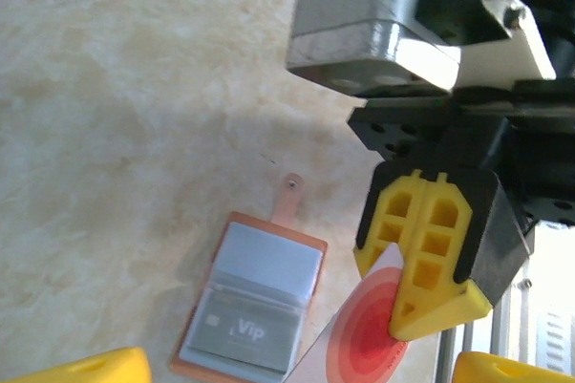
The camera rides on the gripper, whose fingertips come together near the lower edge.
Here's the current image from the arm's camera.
Operator: By how much should the gripper move forward to bring its tips level with the card holder @ 252,306, in inches? Answer in JSON.
Robot: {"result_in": 8.2}
Operator: For alignment with the grey card @ 238,329, what lateral step should the arm take, in inches? Answer in JSON. Positive means right.
Robot: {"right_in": -2.2}
Operator: What lateral correction lines the TCP up with the card holder @ 252,306, in inches? Answer in JSON. Use signs: + is right.
Robot: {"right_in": -1.7}
Operator: How far ahead along the tool axis is the grey card @ 238,329 from the TCP, in inches? Answer in JSON.
Robot: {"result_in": 7.5}
